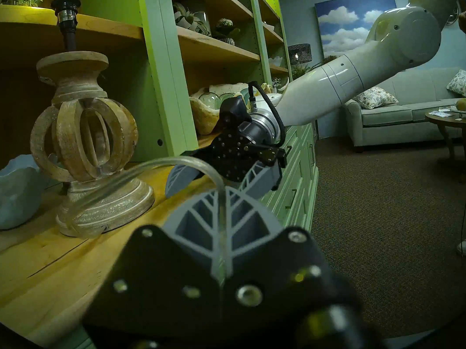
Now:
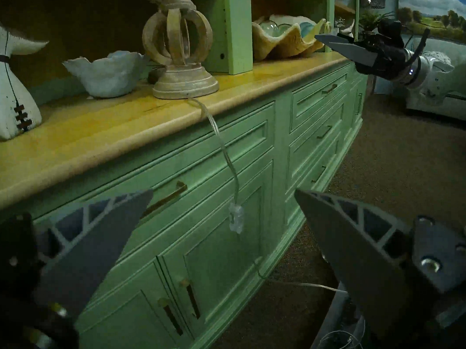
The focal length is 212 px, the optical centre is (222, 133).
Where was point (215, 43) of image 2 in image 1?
[147, 129]
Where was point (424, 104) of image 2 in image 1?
[371, 138]
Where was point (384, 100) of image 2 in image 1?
[331, 143]
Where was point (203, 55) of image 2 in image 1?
[122, 159]
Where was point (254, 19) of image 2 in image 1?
[192, 93]
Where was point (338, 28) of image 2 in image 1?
[275, 87]
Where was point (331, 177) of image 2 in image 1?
hidden
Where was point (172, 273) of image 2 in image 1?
out of view
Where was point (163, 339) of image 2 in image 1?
out of view
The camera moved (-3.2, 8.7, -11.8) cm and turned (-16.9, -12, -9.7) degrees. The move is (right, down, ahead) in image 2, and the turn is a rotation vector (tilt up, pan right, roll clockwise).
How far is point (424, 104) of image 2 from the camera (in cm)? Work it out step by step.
Same point in image 1: (371, 138)
Lens distortion: too large to triangulate
Estimated depth ≈ 203.7 cm
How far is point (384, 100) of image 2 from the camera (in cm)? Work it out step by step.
Same point in image 1: (331, 143)
Lens distortion: too large to triangulate
Estimated depth ≈ 268.8 cm
